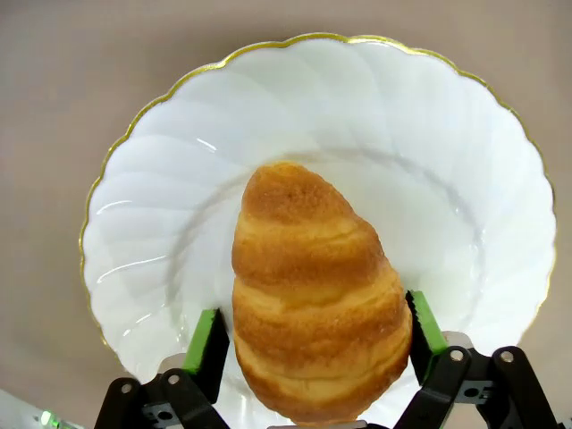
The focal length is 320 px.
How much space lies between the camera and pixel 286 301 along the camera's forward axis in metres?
0.096

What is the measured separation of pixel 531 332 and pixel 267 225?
0.198 meters

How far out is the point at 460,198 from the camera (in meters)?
0.112

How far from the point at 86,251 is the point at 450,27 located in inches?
6.63

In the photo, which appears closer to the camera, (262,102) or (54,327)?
(262,102)

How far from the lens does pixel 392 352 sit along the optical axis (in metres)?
0.104

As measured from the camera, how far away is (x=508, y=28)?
92 mm

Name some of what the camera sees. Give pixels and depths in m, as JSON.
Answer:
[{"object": "plate", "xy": [447, 161], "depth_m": 0.105}, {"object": "bread", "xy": [313, 299], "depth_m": 0.096}]

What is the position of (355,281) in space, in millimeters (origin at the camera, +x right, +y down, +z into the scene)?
(21, 19, 98)

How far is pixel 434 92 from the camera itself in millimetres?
93

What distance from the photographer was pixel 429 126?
0.100 metres

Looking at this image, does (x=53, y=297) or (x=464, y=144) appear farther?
(x=53, y=297)

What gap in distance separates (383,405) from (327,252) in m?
0.131

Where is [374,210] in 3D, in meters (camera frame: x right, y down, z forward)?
(0.032, -0.003, 0.115)

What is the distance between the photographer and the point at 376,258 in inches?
4.09

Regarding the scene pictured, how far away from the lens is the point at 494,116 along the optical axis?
0.313 feet

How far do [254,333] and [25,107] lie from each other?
134mm

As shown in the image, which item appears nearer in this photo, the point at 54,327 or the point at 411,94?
the point at 411,94
